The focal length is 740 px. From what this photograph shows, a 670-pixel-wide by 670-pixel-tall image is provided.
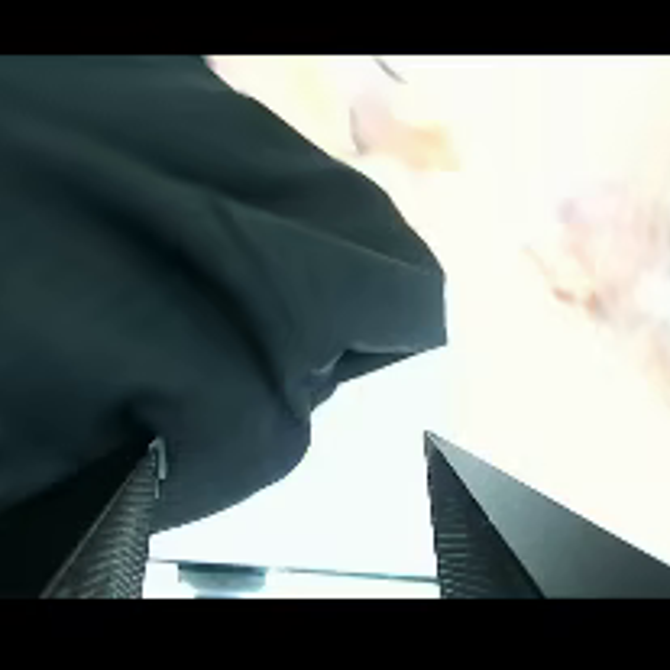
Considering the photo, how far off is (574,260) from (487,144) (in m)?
0.061

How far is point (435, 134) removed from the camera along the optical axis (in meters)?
0.303

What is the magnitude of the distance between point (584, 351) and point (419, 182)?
0.102 m

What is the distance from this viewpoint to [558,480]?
33.1 cm

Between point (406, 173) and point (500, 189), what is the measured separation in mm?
40

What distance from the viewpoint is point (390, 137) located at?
300 mm

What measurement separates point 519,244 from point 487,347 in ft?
0.147

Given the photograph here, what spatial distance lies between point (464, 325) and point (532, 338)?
0.030 metres

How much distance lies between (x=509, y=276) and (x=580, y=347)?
45 mm

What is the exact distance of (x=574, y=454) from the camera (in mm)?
330

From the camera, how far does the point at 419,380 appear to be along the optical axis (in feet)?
1.038

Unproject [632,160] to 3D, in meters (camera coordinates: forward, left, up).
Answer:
(0.313, -0.120, 0.071)

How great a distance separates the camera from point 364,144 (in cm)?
29.8

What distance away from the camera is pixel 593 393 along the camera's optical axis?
1.075 ft

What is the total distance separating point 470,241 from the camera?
31.1 centimetres

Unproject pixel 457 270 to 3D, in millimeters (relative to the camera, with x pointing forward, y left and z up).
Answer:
(312, -51, 27)

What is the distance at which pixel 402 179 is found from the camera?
0.993 ft

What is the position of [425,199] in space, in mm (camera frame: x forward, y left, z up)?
(306, -36, 55)
